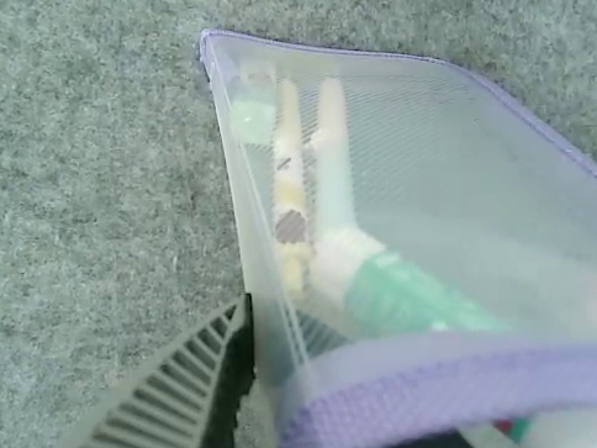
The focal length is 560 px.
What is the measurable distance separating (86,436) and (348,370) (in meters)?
0.044

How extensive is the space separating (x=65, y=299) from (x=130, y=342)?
3.4 cm

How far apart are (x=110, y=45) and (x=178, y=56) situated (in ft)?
0.096

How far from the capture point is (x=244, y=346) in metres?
0.128

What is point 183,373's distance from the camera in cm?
10.5

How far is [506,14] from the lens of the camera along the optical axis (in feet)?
0.945

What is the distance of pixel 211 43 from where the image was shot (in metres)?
0.251

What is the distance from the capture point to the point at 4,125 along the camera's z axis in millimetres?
239

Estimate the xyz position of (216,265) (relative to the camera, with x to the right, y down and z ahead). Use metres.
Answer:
(-0.039, 0.020, 0.264)

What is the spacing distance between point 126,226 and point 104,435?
17.5 centimetres

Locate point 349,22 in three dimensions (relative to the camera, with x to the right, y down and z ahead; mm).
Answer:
(25, -97, 270)

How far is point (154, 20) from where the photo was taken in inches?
9.84

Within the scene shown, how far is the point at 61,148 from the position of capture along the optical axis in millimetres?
245

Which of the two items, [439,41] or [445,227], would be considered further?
[439,41]

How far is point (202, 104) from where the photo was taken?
25.7cm

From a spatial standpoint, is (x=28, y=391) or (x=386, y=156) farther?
(x=28, y=391)

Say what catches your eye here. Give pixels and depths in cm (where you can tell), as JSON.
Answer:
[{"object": "pouch", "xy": [450, 210], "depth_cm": 21.4}, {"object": "green grip", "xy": [400, 296]}, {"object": "grey bench", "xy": [42, 173], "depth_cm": 24.4}]

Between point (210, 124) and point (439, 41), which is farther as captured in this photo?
point (439, 41)
